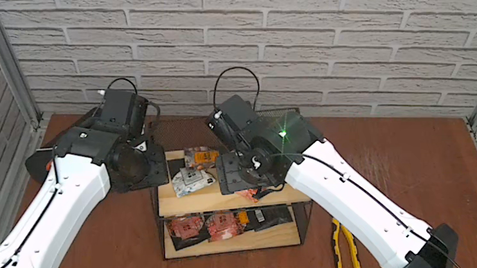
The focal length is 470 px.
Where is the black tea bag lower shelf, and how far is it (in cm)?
(261, 217), 100.9 cm
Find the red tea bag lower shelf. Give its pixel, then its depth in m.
(184, 227), 0.993 m
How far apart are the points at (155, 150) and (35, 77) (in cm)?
57.8
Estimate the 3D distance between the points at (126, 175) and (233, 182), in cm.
17.3
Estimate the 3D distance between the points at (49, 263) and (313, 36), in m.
0.813
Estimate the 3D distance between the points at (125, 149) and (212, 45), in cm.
56.6
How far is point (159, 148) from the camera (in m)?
0.764
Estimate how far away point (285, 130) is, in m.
0.600
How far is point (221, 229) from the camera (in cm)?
99.2
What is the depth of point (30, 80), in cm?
118.2
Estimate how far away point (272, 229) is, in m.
1.010
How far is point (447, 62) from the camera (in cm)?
113.5
